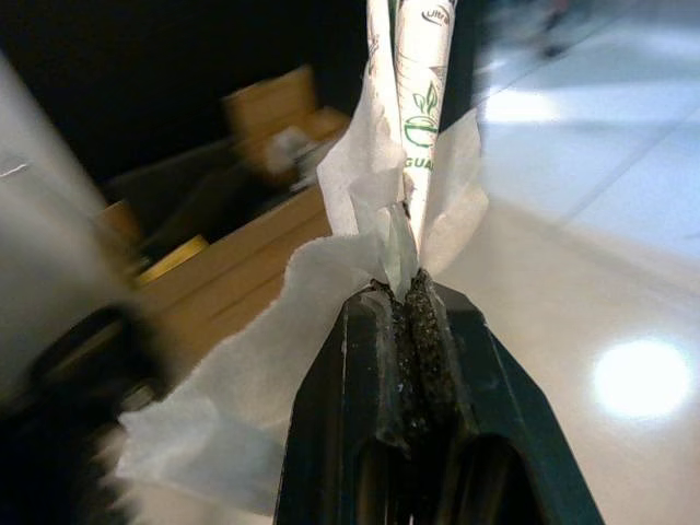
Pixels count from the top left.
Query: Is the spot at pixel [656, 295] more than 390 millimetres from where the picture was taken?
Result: Yes.
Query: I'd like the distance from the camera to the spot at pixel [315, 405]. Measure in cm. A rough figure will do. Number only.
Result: 6
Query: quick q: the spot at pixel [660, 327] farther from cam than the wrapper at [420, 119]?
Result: Yes.
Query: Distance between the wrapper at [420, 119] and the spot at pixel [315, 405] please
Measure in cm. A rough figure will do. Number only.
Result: 7
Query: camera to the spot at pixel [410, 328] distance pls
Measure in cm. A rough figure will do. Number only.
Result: 8
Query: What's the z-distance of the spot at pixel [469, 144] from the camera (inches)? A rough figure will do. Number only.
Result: 5
